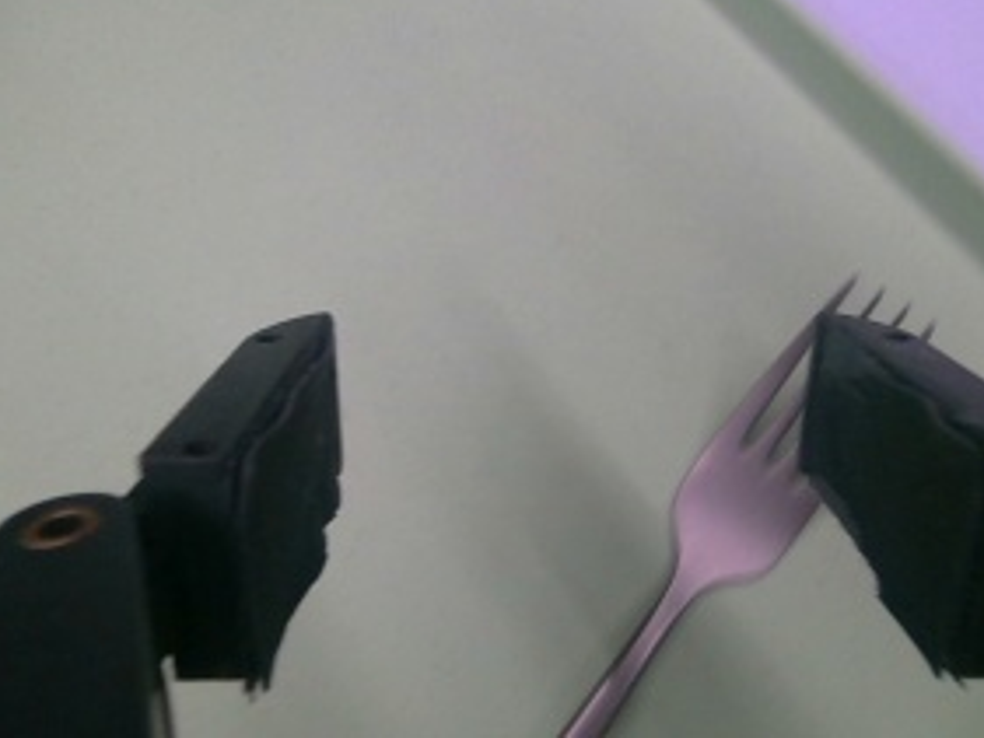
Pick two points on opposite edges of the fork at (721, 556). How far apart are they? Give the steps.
Actual size ≈ 1.9 cm
Edge pixels: (673, 520), (751, 578)
Size in pixels = √((751 − 673)² + (578 − 520)²) = 97 px
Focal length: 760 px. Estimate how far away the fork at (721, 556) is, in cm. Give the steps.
Depth = focal length × actual size ÷ size in pixels = 760 × 1.9 ÷ 97 = 14.9 cm
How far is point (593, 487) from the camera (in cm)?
16.2
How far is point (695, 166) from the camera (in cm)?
18.4
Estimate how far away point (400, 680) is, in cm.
15.3
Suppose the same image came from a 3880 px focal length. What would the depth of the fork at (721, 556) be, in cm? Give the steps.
Depth = focal length × actual size ÷ size in pixels = 3880 × 1.9 ÷ 97 = 76.0 cm
